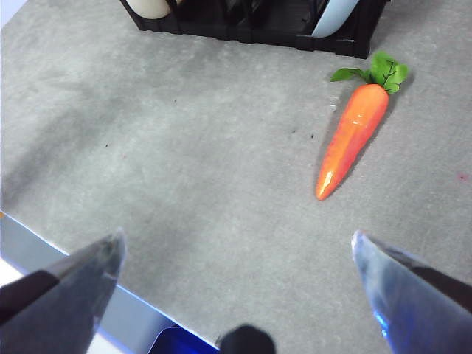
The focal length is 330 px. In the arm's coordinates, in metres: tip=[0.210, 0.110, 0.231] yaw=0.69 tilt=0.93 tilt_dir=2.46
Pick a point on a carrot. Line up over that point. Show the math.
Carrot: at (352, 139)
Going straight down, the gripper lands at: (296, 318)
Error right in the picture: about 0.075 m
Error up in the picture: about 0.170 m
Picture right, in the arm's axes = (cos(yaw), sin(yaw)) = (cos(0.69), sin(0.69)) = (0.771, 0.637)
Picture up, in the arm's axes = (-sin(yaw), cos(yaw)) = (-0.637, 0.771)
Move = error right * picture right + error up * picture up = 0.075 * (0.771, 0.637) + 0.170 * (-0.637, 0.771) = (-0.050, 0.179) m
Goal = tip + move = (0.210, 0.110) + (-0.050, 0.179) = (0.160, 0.289) m
Distance to move = sqrt((-0.050)^2 + 0.179^2) = 0.186 m
Lined up before the move (within 0.02 m)? 0.186 >= 0.02, so no
